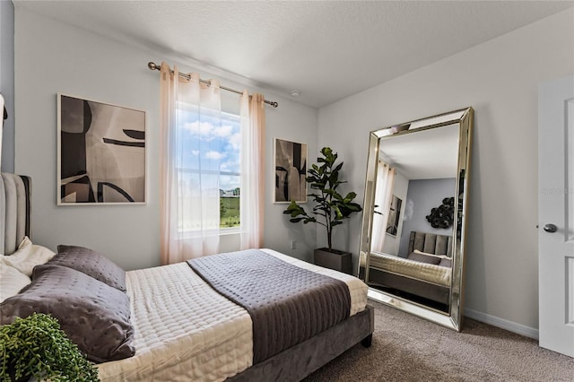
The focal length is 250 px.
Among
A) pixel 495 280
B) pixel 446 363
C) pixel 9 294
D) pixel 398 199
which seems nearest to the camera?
pixel 9 294

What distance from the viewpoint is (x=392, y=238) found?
9.64 feet

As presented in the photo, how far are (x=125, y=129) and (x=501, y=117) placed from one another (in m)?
3.48

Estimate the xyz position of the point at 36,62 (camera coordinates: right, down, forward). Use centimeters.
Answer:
(-202, -104, 204)

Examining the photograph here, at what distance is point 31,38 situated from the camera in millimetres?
2023

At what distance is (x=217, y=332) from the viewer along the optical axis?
4.18ft

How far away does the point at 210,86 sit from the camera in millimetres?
2867

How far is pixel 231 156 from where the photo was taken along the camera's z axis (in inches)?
123

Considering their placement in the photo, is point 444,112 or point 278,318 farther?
point 444,112

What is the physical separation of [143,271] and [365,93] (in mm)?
3304

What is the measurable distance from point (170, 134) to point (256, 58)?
1.20 meters

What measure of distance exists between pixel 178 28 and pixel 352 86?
7.04 feet

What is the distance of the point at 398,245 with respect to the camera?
2.87 meters

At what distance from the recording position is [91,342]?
103 cm

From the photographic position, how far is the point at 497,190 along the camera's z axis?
232 centimetres

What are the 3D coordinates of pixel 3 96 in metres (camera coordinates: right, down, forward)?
(-1.89, -0.63, 1.69)

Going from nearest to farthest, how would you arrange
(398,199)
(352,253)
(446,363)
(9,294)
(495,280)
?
(9,294) < (446,363) < (495,280) < (398,199) < (352,253)

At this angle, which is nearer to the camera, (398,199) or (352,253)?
(398,199)

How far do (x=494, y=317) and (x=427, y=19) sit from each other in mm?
2684

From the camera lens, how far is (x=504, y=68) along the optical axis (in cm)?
227

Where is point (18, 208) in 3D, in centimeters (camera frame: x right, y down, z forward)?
(-177, 12, 167)

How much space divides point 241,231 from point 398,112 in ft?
7.91
